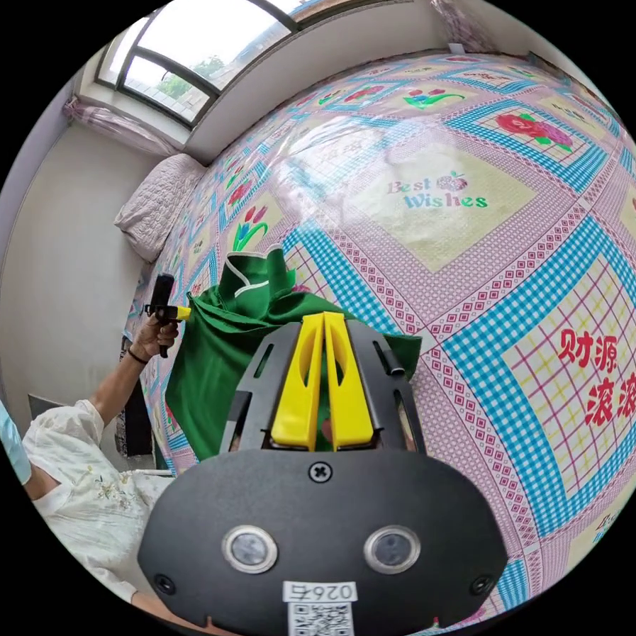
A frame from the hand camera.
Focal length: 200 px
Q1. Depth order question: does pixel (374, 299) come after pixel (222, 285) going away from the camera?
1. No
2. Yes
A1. 1

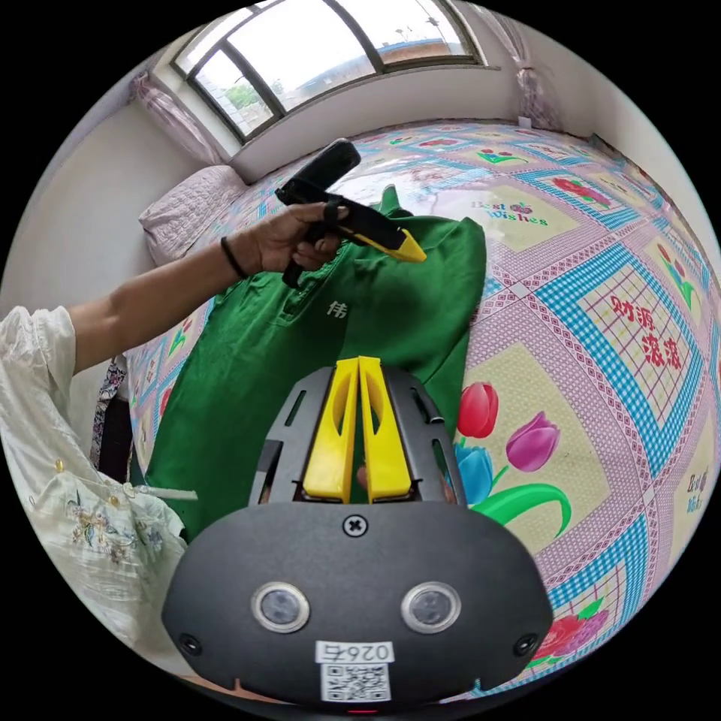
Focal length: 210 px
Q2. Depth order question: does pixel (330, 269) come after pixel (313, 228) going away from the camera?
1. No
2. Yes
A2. 2

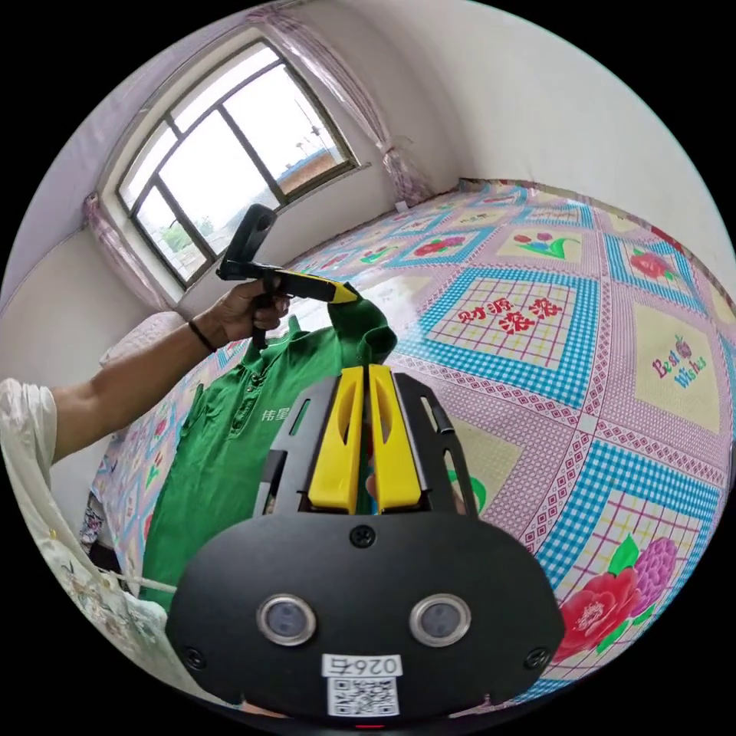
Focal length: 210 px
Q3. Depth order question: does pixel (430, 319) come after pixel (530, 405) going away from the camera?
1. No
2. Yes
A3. 2

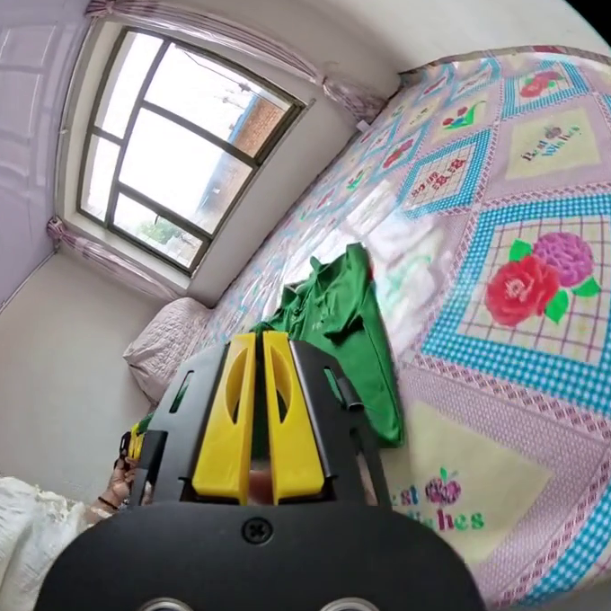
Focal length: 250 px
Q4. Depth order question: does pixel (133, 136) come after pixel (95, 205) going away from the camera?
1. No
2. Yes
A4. 1

